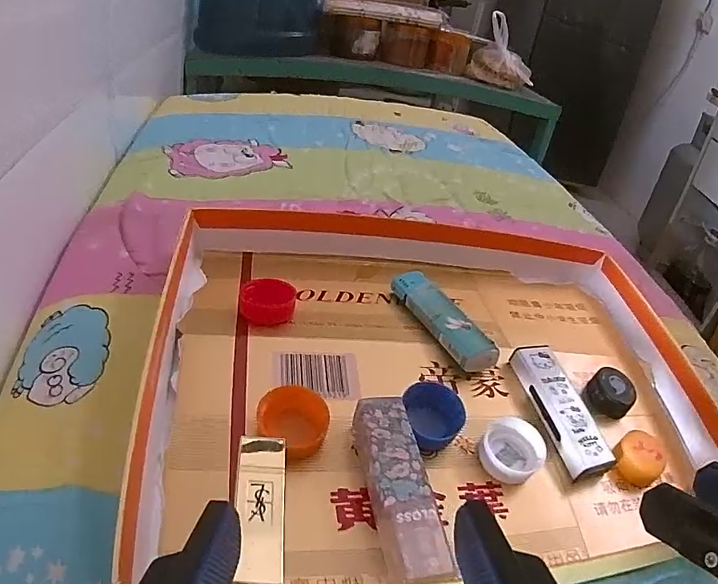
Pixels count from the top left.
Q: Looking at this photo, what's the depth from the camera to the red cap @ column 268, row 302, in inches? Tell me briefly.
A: That's 10in.
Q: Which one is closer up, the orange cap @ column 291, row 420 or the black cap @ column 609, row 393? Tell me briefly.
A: The orange cap is closer.
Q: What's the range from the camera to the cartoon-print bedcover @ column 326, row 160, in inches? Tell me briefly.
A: I'd say 19in.
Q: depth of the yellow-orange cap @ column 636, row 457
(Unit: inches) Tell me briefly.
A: Depth: 8in.
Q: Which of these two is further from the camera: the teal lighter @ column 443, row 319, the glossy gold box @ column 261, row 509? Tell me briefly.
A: The teal lighter is the more distant one.
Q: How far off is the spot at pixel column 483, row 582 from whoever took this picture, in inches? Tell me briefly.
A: 3in or so.
